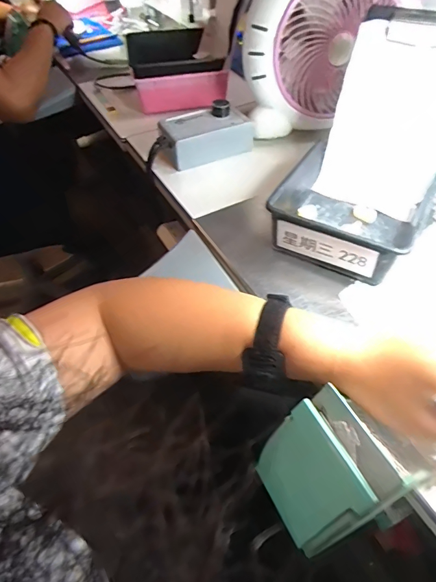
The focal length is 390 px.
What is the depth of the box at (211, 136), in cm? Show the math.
Edges: (166, 153), (253, 123)
Real span ≈ 14.4 cm
Span in pixels = sqrt((253 - 166)^2 + (153 - 123)^2) = 92 px
Depth = focal length * real span / span in pixels = 390 * 14.4 / 92 = 61.0 cm
